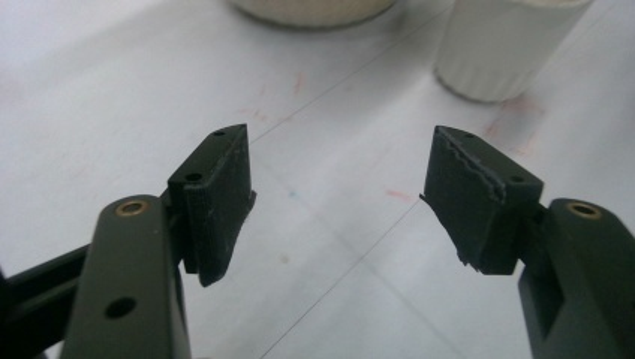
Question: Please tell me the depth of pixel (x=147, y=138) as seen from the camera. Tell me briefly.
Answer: Measured from the camera, pixel (x=147, y=138) is 196 millimetres away.

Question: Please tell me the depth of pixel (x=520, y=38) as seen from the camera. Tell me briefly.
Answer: Measured from the camera, pixel (x=520, y=38) is 167 millimetres away.

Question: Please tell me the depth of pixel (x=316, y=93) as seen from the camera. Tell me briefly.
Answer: Measured from the camera, pixel (x=316, y=93) is 216 millimetres away.

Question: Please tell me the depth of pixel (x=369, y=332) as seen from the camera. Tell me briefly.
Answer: Measured from the camera, pixel (x=369, y=332) is 142 millimetres away.

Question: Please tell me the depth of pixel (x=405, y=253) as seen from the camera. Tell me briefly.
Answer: Measured from the camera, pixel (x=405, y=253) is 161 millimetres away.

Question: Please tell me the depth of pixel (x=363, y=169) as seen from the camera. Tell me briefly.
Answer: Measured from the camera, pixel (x=363, y=169) is 186 millimetres away.

